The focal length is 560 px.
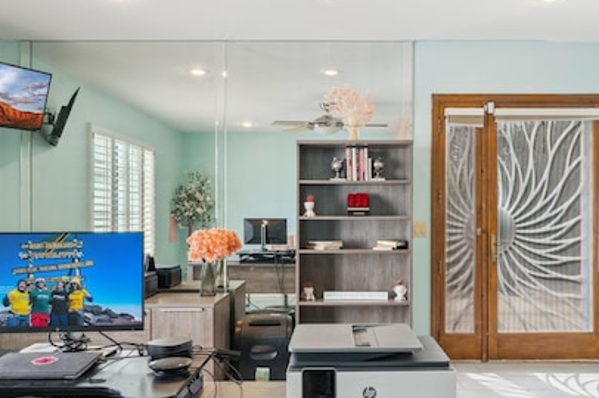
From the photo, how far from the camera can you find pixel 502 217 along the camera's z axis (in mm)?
4125

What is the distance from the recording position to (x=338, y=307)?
426cm

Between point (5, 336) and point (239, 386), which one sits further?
point (5, 336)

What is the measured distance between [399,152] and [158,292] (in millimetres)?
2053

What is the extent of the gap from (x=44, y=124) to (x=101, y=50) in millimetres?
697

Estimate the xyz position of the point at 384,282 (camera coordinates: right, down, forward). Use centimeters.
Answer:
(65, 64, 420)

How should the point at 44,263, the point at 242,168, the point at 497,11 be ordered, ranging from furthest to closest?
1. the point at 242,168
2. the point at 497,11
3. the point at 44,263

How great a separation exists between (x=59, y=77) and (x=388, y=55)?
251 centimetres

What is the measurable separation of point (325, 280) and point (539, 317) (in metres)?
1.66

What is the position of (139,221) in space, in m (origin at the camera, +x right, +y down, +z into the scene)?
(-1.27, 0.19, 4.58)

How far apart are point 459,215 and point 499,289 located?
0.64 m

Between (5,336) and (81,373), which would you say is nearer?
(81,373)

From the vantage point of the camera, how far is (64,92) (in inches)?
176

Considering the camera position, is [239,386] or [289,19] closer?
[239,386]

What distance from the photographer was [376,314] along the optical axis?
4197 mm

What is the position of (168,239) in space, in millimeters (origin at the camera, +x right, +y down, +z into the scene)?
(-1008, 320, 4433)

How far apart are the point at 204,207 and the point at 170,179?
1.18 feet

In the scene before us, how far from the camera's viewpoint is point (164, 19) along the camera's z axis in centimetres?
392

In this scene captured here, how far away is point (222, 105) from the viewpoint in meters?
4.45

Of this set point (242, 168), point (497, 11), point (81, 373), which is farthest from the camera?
point (242, 168)

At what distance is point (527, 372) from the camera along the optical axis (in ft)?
12.5

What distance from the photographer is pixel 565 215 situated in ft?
13.5

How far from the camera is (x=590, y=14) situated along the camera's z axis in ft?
11.5
